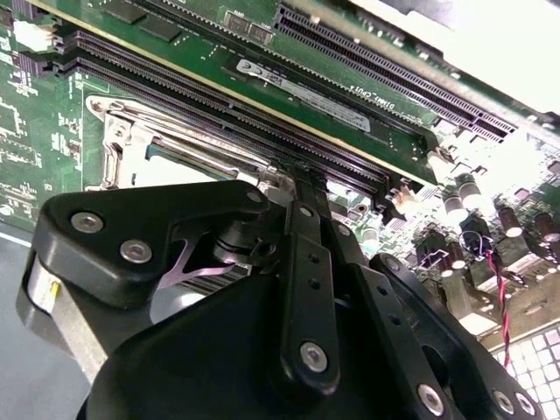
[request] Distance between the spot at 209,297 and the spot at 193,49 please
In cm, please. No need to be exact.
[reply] Measured point to point, the spot at 209,297 and the spot at 193,49 are 8 centimetres apart.
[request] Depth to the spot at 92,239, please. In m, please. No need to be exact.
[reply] Seen from the camera, the spot at 92,239 lies at a depth of 0.07 metres.
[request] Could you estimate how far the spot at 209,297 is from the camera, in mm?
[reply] The spot at 209,297 sits 74 millimetres from the camera.
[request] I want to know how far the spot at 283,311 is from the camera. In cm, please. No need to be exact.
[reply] The spot at 283,311 sits 7 centimetres from the camera.
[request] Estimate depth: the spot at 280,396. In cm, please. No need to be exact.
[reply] Measured from the camera, the spot at 280,396 is 6 centimetres away.
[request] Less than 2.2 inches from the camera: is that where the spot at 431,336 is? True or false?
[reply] False
